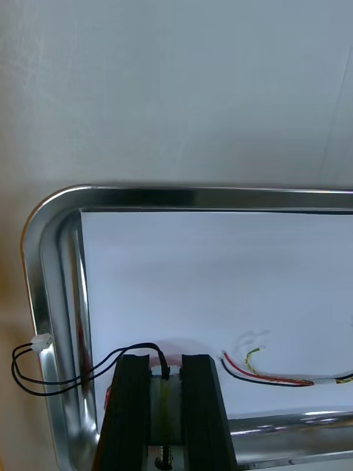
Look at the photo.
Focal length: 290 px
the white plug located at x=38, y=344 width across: 1.3 cm
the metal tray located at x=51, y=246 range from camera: 16.3 cm
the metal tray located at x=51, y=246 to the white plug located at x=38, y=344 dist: 6.4 cm
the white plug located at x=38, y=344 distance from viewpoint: 17.6 cm
